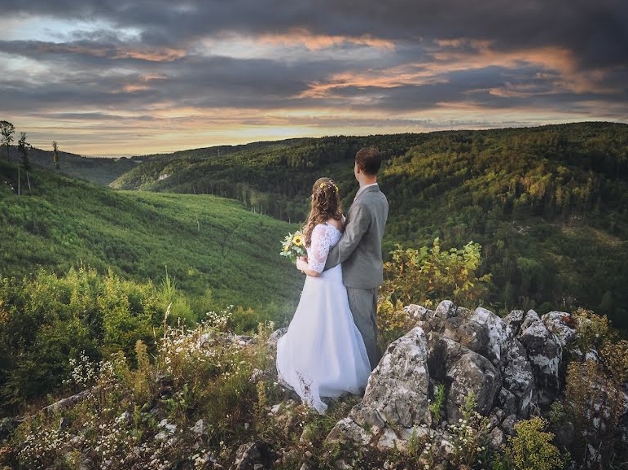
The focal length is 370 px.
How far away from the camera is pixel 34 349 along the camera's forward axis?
7188 mm

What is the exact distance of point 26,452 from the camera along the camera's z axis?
4568 millimetres

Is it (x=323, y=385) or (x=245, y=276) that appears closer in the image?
(x=323, y=385)

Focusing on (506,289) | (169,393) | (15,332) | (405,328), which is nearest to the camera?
(169,393)

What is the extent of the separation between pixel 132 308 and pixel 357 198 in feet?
25.1

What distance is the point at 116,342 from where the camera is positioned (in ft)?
24.4

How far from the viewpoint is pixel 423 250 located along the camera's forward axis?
8.51m

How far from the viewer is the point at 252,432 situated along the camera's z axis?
4535 mm

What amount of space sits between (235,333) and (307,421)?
203 inches

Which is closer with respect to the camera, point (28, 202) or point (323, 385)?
point (323, 385)

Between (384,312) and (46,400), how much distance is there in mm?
6272

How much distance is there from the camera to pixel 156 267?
3114cm

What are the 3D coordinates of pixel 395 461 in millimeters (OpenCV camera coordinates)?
(812, 2275, 3719)

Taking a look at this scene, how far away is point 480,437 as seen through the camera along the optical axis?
3.79m

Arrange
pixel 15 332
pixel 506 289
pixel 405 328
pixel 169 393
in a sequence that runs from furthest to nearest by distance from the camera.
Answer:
pixel 506 289 → pixel 15 332 → pixel 405 328 → pixel 169 393

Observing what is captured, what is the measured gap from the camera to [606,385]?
14.7ft

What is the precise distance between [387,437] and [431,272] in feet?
17.3

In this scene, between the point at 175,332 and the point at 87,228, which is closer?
the point at 175,332

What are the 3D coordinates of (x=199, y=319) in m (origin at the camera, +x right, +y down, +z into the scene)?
(-3.54, 2.60, 11.20)

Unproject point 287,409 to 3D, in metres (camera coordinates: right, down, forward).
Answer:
(-0.35, 2.25, 4.74)

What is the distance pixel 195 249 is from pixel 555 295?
7646 centimetres

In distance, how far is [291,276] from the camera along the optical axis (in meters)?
51.1

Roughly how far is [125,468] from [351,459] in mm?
2595
